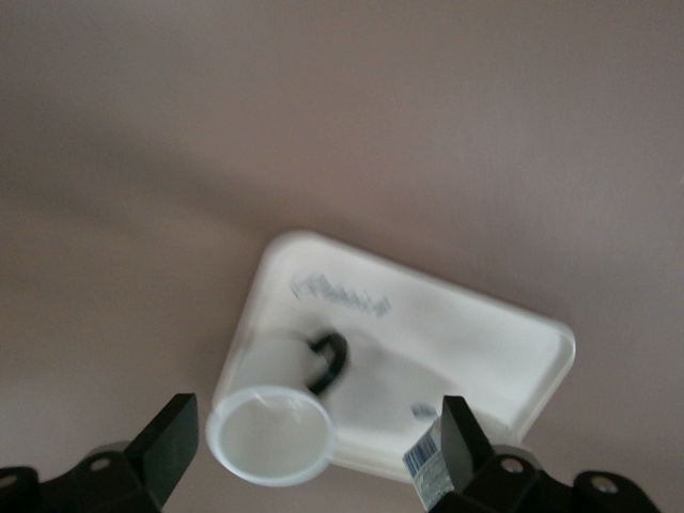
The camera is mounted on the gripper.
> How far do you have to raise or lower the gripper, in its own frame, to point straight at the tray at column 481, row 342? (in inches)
down by 1.4 in
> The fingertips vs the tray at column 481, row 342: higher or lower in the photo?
lower
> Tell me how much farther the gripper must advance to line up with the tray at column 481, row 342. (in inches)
8.9 in
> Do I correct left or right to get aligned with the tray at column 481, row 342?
right
